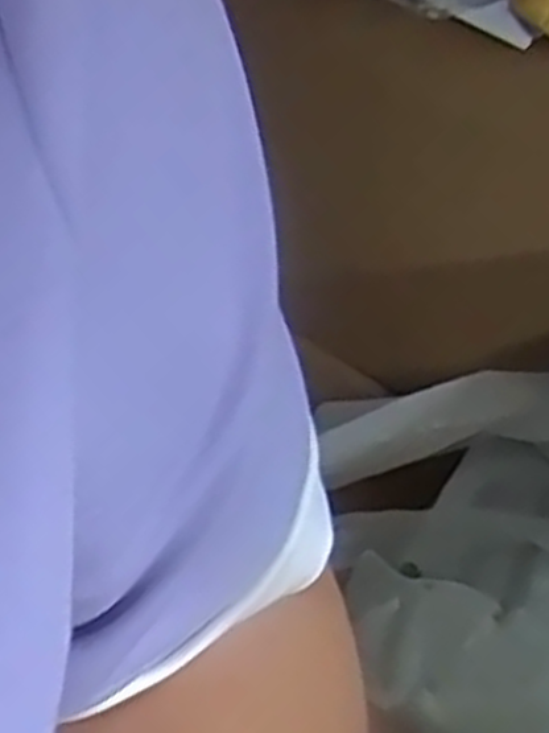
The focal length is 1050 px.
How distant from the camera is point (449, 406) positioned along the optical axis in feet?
2.723

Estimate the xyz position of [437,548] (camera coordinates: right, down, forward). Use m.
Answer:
(0.122, 0.136, 0.813)

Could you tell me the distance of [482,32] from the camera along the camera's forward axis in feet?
2.324

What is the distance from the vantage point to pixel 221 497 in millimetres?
245

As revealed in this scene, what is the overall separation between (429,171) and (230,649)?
23.35 inches

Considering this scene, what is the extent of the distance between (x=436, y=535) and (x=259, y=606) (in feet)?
1.814

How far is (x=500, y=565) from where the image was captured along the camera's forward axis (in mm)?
822

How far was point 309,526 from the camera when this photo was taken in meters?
0.289

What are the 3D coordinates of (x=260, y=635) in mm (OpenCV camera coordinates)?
(-4, 70, 280)

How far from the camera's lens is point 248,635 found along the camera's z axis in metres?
0.278

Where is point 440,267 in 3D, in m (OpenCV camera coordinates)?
(0.136, -0.082, 0.873)

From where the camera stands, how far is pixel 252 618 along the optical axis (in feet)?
0.927

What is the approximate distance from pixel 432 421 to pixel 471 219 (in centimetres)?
15.9

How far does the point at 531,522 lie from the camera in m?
0.827

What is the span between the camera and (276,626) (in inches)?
11.19

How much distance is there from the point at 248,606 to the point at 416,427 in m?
0.559
